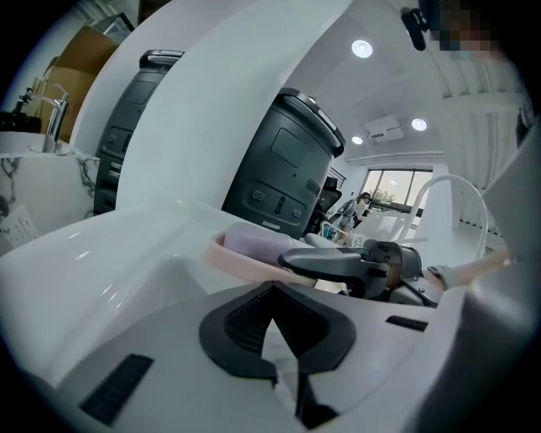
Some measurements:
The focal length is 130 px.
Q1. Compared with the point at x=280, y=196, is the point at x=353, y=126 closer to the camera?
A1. no

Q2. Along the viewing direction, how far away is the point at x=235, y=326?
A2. 6 cm

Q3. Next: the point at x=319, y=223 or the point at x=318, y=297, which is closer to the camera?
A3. the point at x=318, y=297

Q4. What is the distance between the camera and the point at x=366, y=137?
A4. 455 cm

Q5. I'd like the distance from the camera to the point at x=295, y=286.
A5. 9 cm

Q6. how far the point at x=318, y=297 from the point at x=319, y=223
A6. 118 cm

